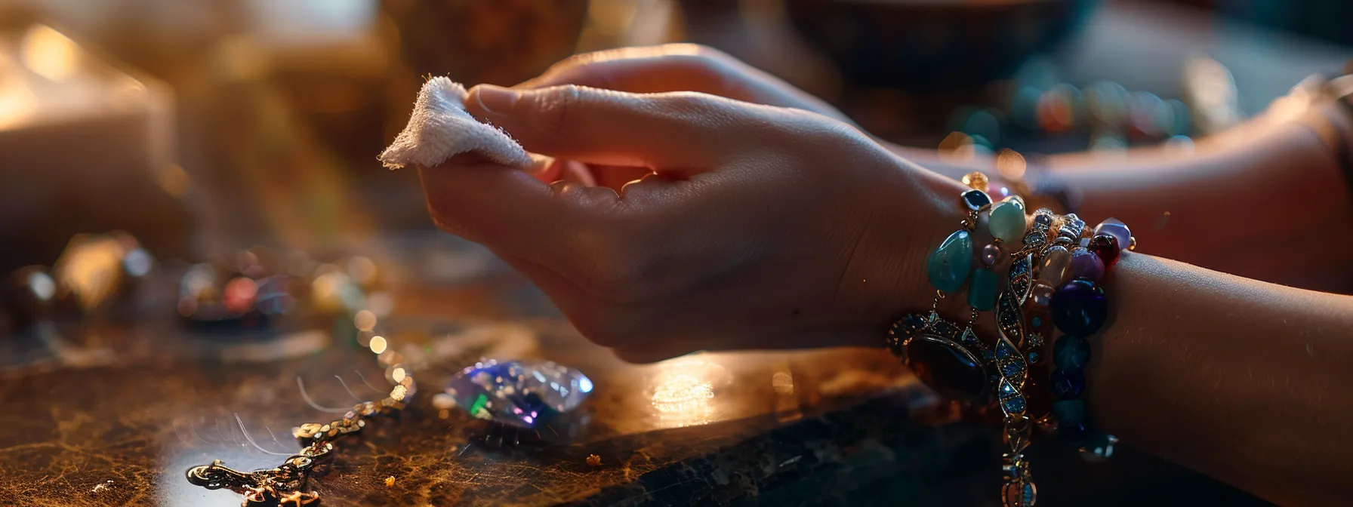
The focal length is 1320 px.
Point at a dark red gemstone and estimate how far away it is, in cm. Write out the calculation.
Location: (946, 368)
Edge pixels: (907, 344), (984, 391)
Size in pixels = sqrt((984 - 907)**2 + (391 - 344)**2) = 90 px
Physical size ~ 2.5 cm
Distance = focal length * physical size / size in pixels = 1320 * 2.5 / 90 = 36.7 cm
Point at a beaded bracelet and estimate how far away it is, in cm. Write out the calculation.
Location: (1081, 324)
Edge pixels: (1081, 455), (1095, 227)
Size in pixels = sqrt((1095 - 1081)**2 + (455 - 227)**2) = 228 px
Physical size ~ 6.0 cm
Distance = focal length * physical size / size in pixels = 1320 * 6.0 / 228 = 34.7 cm
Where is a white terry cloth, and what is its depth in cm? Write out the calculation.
Location: (448, 131)
Edge pixels: (405, 127), (525, 150)
Size in pixels = sqrt((525 - 405)**2 + (150 - 127)**2) = 122 px
Physical size ~ 3.1 cm
Distance = focal length * physical size / size in pixels = 1320 * 3.1 / 122 = 33.5 cm
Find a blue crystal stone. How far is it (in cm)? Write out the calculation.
Location: (519, 391)
Edge pixels: (447, 392), (592, 389)
Size in pixels = sqrt((592 - 447)**2 + (392 - 389)**2) = 145 px
Physical size ~ 4.1 cm
Distance = focal length * physical size / size in pixels = 1320 * 4.1 / 145 = 37.3 cm
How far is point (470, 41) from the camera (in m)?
0.518
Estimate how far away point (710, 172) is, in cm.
34.8
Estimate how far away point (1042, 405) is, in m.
0.359
